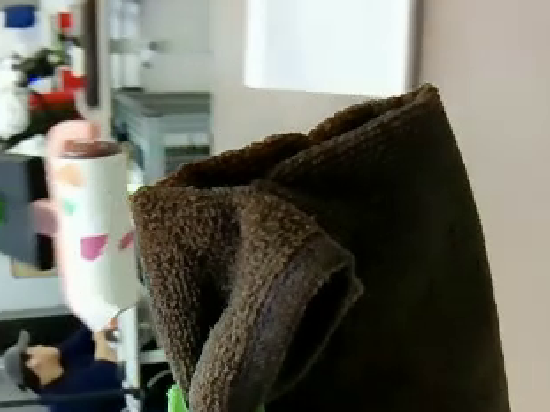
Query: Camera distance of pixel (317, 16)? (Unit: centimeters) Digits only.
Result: 43.0
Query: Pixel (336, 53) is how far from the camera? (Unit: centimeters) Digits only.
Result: 43.3
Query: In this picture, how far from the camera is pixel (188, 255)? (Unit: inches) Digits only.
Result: 4.9
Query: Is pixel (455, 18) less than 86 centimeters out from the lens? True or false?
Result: true
